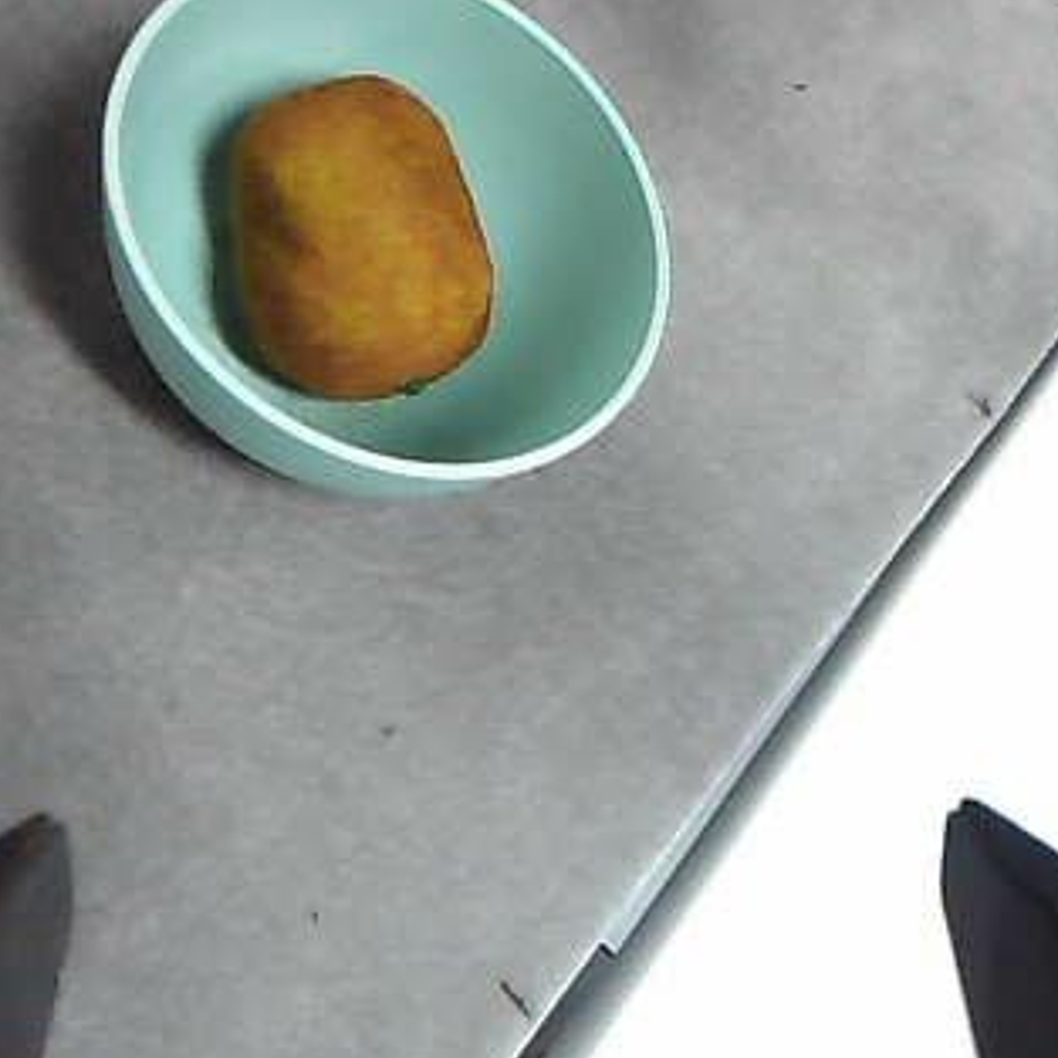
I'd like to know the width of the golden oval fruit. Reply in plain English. I'd say 0.052m.
